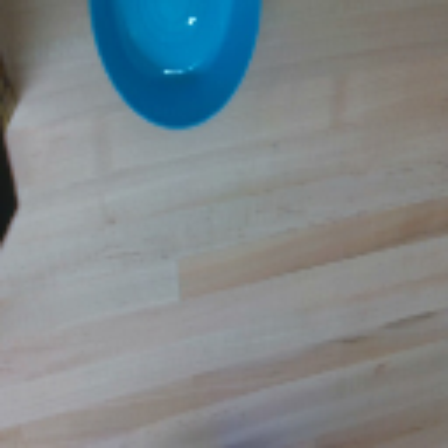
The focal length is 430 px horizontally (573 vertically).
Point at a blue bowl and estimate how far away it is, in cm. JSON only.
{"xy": [176, 64], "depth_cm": 36.5}
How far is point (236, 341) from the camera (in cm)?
47.6
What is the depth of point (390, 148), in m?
0.44
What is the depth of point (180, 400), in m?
0.49
